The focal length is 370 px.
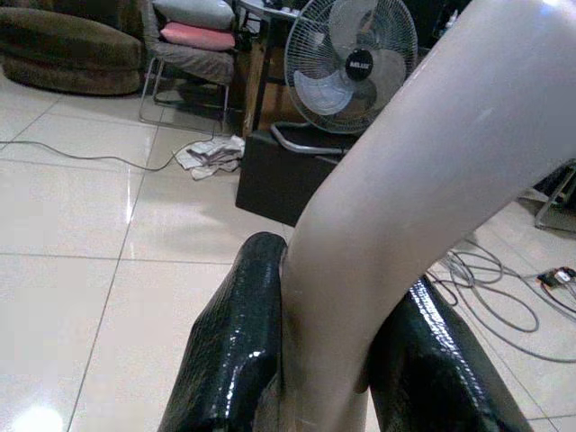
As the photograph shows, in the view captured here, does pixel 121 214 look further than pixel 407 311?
Yes

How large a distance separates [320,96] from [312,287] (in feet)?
3.729

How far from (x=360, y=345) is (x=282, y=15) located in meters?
1.248

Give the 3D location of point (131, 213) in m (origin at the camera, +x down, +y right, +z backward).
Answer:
(0.004, -0.498, -1.161)

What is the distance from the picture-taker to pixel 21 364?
2.385ft

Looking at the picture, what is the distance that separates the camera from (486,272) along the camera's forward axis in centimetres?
131.2

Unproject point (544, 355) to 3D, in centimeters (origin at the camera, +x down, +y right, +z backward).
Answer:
(40.6, 72.7, -102.8)

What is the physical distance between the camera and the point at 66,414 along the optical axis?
2.211 ft

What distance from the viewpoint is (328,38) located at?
105.6cm

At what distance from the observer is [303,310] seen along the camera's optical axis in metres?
0.065

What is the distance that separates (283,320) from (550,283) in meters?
1.606

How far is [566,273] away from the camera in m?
1.362

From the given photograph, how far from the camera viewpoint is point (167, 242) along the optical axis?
1.085m

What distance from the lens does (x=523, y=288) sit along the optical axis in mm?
1281

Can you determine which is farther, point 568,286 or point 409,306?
point 568,286

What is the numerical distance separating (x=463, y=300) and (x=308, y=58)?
2.936 feet

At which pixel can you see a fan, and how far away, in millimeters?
(352, 68), 1086 millimeters

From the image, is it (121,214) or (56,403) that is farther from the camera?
(121,214)
